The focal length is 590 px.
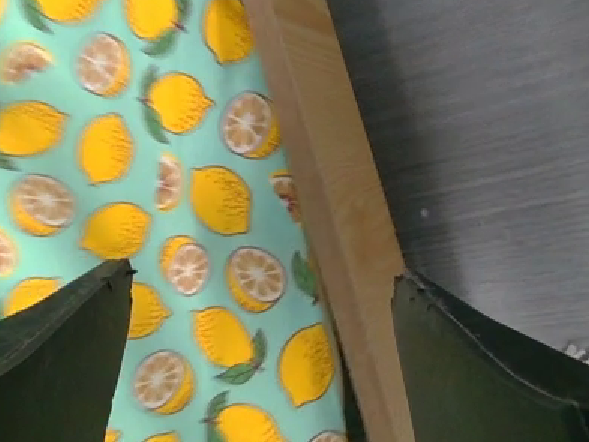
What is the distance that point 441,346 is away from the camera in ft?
0.357

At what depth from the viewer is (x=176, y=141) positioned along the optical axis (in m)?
0.181

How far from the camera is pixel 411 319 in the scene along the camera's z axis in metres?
0.130

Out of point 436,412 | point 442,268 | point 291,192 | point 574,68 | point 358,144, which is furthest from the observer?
point 442,268

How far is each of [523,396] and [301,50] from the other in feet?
0.477

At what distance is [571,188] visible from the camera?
25.3 cm

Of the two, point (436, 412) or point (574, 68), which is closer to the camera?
point (436, 412)

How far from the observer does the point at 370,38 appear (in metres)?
0.277

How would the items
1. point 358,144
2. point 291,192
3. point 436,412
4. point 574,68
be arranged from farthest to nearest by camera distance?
point 574,68
point 358,144
point 291,192
point 436,412

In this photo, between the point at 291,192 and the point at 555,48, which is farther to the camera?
the point at 555,48

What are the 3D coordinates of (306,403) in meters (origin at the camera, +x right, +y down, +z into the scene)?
(0.004, 0.056, 0.181)

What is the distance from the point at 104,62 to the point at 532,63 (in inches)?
6.98

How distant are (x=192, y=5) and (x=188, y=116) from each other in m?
0.033

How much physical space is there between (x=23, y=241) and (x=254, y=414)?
3.63 inches

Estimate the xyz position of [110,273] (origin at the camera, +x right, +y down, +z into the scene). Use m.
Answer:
(-0.043, 0.012, 0.134)

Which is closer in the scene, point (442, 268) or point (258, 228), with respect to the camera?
point (258, 228)

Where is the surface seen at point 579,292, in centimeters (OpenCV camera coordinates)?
(12.2, 3.1, 25.7)

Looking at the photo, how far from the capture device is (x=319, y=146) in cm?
18.5

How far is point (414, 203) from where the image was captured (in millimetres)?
279

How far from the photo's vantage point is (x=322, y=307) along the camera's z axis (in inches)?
7.17

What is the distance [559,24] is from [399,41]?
67mm

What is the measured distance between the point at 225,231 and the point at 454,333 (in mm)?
95

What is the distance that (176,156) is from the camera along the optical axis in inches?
7.16
